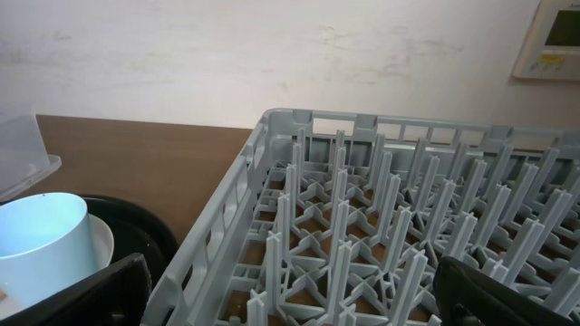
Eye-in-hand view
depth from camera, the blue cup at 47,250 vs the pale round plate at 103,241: closer
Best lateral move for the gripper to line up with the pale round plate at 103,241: left.
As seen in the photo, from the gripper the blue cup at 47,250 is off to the left.
